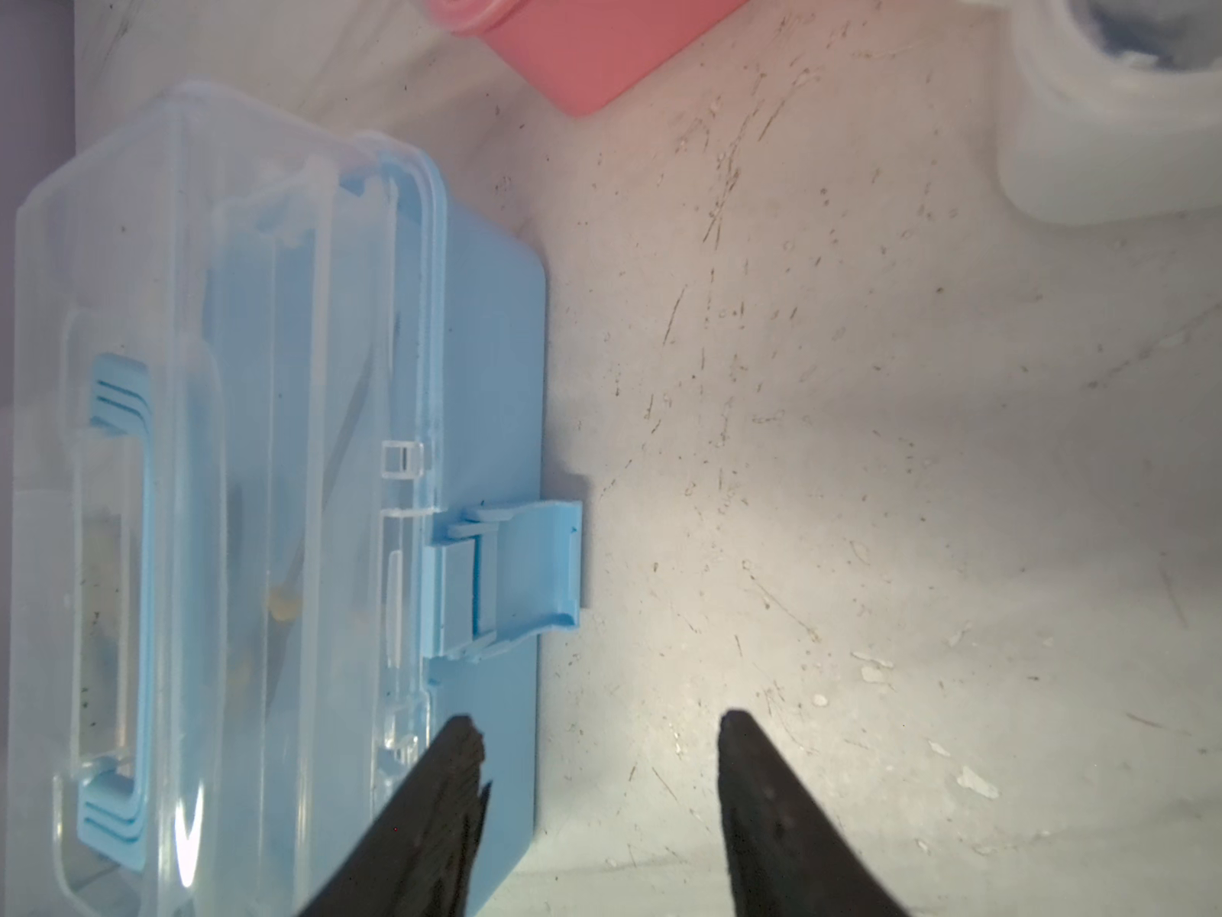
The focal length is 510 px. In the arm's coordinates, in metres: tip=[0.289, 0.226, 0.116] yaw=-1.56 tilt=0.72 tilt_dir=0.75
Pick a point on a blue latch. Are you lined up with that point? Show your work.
Blue latch: at (502, 578)
Going straight down, the gripper lands at: (741, 617)
Gap right in the picture ≈ -0.074 m
Gap up in the picture ≈ 0.012 m
Picture right, in the arm's axes = (cos(yaw), sin(yaw)) = (cos(-1.56), sin(-1.56)) = (0.011, -1.000)
Picture up, in the arm's axes = (-sin(yaw), cos(yaw)) = (1.000, 0.011)
Move = gap right × picture right + gap up × picture up = -0.074 × (0.011, -1.000) + 0.012 × (1.000, 0.011) = (0.011, 0.074) m
Goal = tip + move = (0.289, 0.226) + (0.011, 0.074) = (0.300, 0.300) m
Length of the move = √(0.011² + 0.074²) = 0.075 m
Lined up (within 0.02 m)? 0.075 ≥ 0.02, so no
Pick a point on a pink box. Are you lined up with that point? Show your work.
Pink box: at (583, 49)
Going straight down, the gripper lands at: (741, 617)
Gap right in the picture ≈ -0.045 m
Gap up in the picture ≈ 0.185 m
Picture right, in the arm's axes = (cos(yaw), sin(yaw)) = (cos(-1.56), sin(-1.56)) = (0.011, -1.000)
Picture up, in the arm's axes = (-sin(yaw), cos(yaw)) = (1.000, 0.011)
Move = gap right × picture right + gap up × picture up = -0.045 × (0.011, -1.000) + 0.185 × (1.000, 0.011) = (0.185, 0.047) m
Goal = tip + move = (0.289, 0.226) + (0.185, 0.047) = (0.474, 0.273) m
Length of the move = √(0.185² + 0.047²) = 0.191 m
Lined up (within 0.02 m)? 0.191 ≥ 0.02, so no
